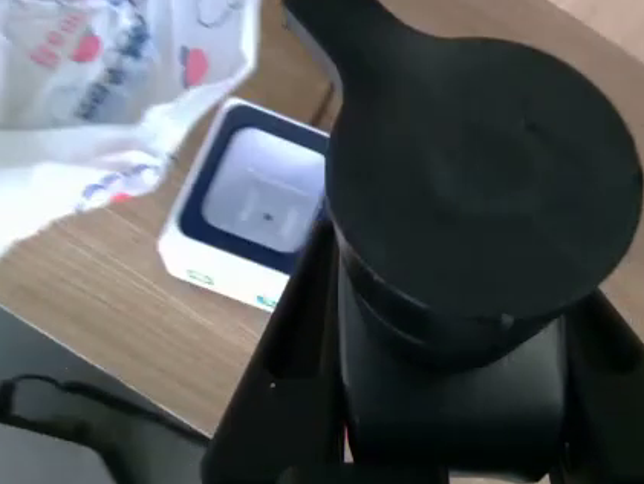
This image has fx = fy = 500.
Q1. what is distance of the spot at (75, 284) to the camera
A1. 346 millimetres from the camera.

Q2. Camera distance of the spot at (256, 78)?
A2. The camera is 401 millimetres from the spot at (256, 78).

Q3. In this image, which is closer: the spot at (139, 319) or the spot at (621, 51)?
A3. The spot at (139, 319) is closer.

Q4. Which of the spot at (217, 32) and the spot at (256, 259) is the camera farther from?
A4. The spot at (217, 32) is deeper.

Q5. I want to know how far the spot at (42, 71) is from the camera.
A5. It's roughly 394 millimetres from the lens.

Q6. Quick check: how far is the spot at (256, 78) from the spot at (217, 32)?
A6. About 42 millimetres.

